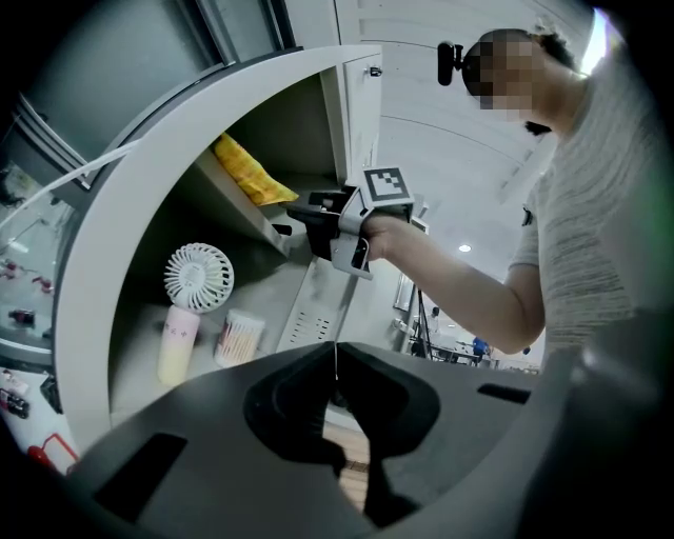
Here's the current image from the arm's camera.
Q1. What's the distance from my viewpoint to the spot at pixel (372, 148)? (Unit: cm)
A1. 52.9 centimetres

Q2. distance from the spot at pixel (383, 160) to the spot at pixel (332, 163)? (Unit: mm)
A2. 1863 millimetres

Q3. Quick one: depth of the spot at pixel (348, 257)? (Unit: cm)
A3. 20.9 centimetres

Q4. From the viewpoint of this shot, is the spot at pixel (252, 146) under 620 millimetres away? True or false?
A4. True

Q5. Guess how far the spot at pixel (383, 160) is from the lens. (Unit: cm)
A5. 172.8 centimetres

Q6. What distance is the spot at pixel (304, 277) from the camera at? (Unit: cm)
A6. 31.3 centimetres

